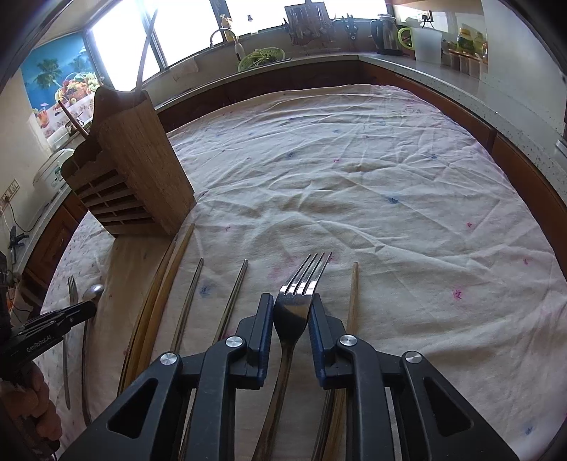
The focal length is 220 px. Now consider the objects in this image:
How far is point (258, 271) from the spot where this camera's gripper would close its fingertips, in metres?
0.040

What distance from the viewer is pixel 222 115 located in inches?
15.58

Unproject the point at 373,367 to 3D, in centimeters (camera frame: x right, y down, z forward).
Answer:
(3.0, 4.3, 6.3)

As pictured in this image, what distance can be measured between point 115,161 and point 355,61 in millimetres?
1154

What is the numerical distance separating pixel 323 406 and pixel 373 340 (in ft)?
0.154

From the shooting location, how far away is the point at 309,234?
167 millimetres

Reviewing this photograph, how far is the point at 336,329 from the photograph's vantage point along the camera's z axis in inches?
3.55

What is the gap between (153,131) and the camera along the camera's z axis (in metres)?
0.155

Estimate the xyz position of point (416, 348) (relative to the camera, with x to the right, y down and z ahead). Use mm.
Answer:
(74, 60, 98)

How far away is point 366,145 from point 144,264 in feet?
0.924

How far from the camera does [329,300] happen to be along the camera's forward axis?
0.434ft

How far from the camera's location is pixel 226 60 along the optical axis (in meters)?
1.122

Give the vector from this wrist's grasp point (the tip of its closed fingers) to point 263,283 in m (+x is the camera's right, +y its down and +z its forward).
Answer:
(-0.018, -0.008, 0.021)

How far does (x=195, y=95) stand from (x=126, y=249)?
44.66 inches

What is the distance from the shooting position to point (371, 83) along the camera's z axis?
726mm

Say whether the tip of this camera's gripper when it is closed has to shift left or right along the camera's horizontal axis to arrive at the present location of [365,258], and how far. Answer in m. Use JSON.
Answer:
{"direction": "right", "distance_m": 0.052}

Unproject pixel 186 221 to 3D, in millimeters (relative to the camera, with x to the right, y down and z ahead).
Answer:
(-109, -24, 216)

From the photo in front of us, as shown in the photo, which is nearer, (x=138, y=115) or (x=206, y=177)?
(x=138, y=115)

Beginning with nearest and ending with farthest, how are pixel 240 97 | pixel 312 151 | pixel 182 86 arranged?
1. pixel 312 151
2. pixel 240 97
3. pixel 182 86

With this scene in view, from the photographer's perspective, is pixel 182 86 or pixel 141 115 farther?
pixel 182 86

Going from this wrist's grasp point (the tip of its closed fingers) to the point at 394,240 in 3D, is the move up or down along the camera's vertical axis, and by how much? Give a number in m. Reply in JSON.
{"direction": "up", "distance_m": 0.038}

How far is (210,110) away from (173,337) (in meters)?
1.255

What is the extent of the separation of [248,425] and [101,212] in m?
0.270

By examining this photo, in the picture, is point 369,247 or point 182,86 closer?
point 369,247

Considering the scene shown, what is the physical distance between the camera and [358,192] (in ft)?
0.605

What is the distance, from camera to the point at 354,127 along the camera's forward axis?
0.872 ft

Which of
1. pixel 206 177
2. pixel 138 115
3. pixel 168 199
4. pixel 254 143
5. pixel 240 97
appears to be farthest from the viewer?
pixel 240 97
